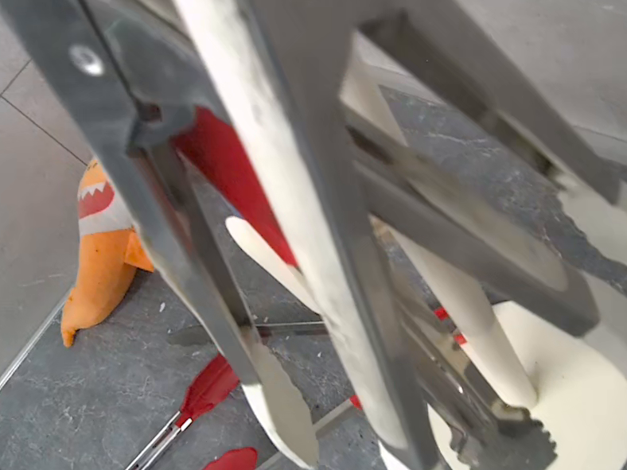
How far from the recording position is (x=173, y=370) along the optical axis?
0.543 meters

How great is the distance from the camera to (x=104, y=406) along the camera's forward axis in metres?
0.564

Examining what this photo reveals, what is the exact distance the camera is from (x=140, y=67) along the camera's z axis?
0.283 feet

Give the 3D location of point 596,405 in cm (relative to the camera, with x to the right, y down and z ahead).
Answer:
(18.8, 10.6, 34.5)

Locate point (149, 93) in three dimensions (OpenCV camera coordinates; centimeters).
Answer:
(-2.7, -2.2, 9.0)

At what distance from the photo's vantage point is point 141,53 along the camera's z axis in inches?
3.32

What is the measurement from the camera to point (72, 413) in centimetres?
58.2

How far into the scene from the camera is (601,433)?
337 mm

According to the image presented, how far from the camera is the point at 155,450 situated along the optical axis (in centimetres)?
50.0

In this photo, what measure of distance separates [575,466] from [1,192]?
0.666m

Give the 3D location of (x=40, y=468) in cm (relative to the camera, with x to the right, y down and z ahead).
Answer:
(-28.9, 23.1, 56.7)

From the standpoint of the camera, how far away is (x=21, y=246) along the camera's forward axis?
2.313ft

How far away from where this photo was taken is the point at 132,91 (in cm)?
9.0
